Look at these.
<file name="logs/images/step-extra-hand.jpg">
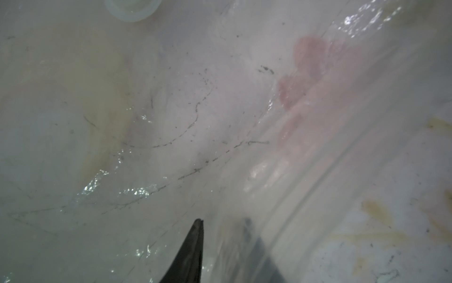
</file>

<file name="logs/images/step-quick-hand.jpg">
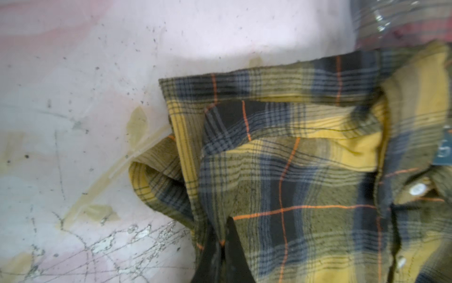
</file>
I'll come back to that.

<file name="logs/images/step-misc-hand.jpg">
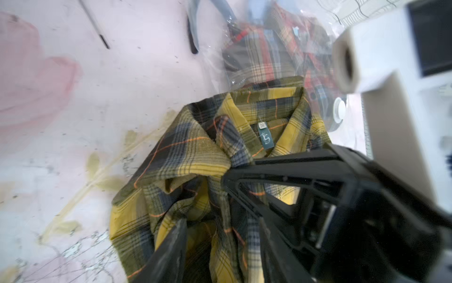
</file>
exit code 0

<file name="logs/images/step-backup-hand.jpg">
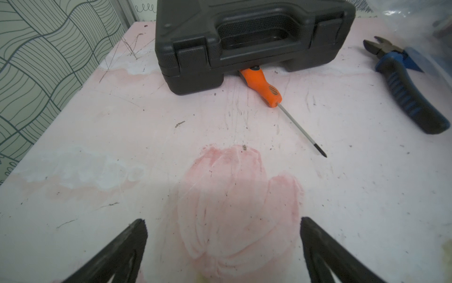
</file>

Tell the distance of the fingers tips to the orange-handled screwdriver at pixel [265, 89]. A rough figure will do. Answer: 6 inches.
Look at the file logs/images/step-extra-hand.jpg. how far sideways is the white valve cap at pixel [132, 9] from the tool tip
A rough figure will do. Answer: 3 inches left.
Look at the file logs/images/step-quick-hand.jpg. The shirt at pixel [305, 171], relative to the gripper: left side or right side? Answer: Right.
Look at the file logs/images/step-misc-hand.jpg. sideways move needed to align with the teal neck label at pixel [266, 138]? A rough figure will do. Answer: 2 inches right.
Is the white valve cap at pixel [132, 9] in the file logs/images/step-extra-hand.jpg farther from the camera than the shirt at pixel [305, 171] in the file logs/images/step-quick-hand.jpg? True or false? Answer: True.
